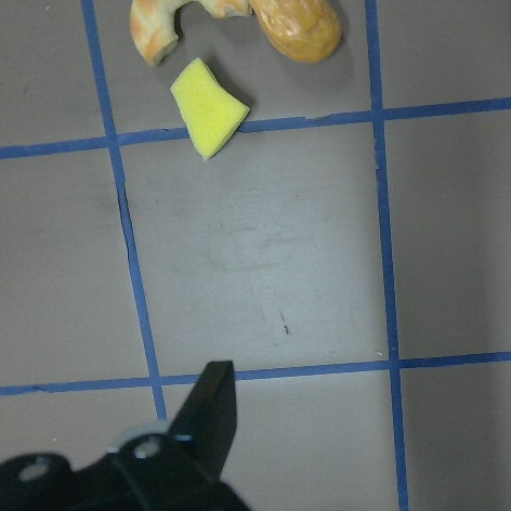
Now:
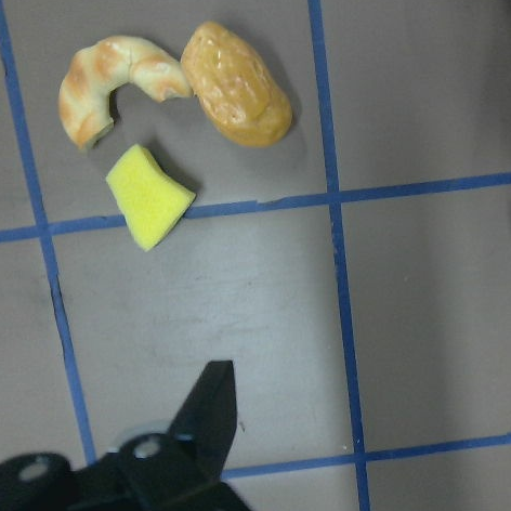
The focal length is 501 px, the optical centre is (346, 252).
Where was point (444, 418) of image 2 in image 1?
[476, 330]
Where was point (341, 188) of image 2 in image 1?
[385, 106]
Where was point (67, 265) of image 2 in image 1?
[133, 174]
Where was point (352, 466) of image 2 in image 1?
[386, 371]
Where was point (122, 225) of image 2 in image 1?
[183, 137]
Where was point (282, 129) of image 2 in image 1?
[331, 43]
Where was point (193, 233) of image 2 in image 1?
[246, 146]
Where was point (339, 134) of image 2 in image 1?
[384, 54]
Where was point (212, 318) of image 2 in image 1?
[262, 227]
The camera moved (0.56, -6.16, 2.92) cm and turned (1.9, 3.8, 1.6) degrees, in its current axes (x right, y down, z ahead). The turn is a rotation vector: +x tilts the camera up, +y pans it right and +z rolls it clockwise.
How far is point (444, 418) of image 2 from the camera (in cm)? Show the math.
Same point in image 1: (476, 330)
Lens distortion: small
Corrected for the turn = (476, 330) rotated by (-1.9, -3.8, -1.6) degrees = (444, 343)
Parallax in y = 343 − 418 = -75 px
Pixels from centre = 343 − 252 = 91 px
Depth = (focal length × move down − pixels from centre × move ahead) / parallax = (501 × (-6.16) − 91 × 2.92) / (-75) = (-3086.16 − 265.72) / (-75) = -3351.88 / (-75) = 44.7 cm
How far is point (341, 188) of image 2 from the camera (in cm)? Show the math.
Same point in image 1: (385, 106)
Lens distortion: small
Corrected for the turn = (385, 106) rotated by (-1.9, -3.8, -1.6) degrees = (348, 124)
Parallax in y = 124 − 188 = -64 px
Pixels from centre = 124 − 252 = -128 px
Depth = (focal length × move down − pixels from centre × move ahead) / parallax = (501 × (-6.16) − (-128) × 2.92) / (-64) = (-3086.16 − (-373.76)) / (-64) = -2712.4 / (-64) = 42.4 cm
